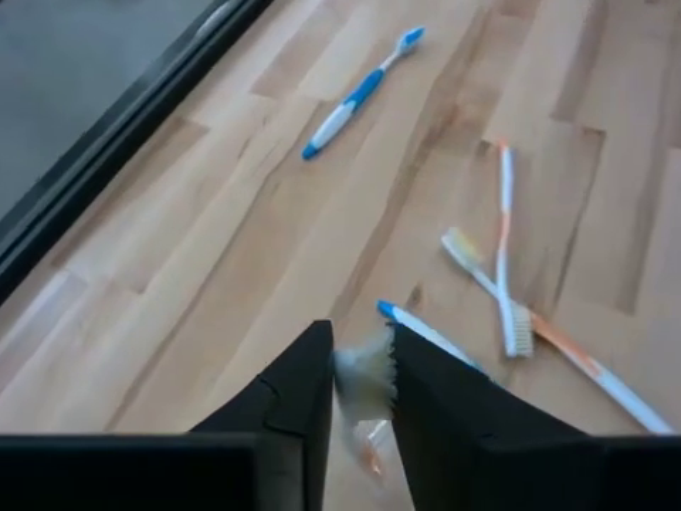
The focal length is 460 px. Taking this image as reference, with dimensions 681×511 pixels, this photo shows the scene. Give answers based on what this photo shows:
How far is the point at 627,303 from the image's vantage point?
0.299 m

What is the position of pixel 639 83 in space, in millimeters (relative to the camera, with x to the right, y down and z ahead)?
(252, -146, 400)

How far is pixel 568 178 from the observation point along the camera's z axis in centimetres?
35.3

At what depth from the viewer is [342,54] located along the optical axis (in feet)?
1.474

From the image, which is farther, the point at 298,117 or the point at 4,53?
the point at 4,53

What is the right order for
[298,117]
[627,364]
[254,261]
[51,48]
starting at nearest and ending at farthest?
1. [627,364]
2. [254,261]
3. [298,117]
4. [51,48]

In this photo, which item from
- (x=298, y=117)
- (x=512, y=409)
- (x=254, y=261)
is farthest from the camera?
(x=298, y=117)

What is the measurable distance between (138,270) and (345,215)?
0.161 metres

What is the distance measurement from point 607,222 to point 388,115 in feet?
0.623

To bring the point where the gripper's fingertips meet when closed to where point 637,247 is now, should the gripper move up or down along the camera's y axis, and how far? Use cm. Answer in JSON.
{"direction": "up", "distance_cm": 2.5}

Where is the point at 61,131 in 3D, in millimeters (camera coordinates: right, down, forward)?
(-1063, -473, 1687)

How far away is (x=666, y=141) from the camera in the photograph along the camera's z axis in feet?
1.198

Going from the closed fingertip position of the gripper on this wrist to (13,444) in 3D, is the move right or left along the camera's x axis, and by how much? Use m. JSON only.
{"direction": "left", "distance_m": 0.030}

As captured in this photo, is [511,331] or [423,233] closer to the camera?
[511,331]

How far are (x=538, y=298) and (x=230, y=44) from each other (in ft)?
1.252

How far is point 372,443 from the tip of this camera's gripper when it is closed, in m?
0.179

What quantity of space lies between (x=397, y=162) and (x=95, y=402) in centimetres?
27.9

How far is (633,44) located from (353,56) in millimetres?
251

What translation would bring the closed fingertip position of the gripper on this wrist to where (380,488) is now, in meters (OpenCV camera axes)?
(0.018, 0.109, 0.143)

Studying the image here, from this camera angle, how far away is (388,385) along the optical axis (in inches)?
3.74

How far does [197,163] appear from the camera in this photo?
1.276 feet

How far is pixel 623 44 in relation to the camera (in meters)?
0.426

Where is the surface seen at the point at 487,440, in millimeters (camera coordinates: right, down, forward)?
(18, 23, 58)

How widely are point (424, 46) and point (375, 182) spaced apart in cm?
17.4

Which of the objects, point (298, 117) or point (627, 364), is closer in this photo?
point (627, 364)

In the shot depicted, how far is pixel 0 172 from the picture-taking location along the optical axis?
1601 mm

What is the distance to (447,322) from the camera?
300 millimetres
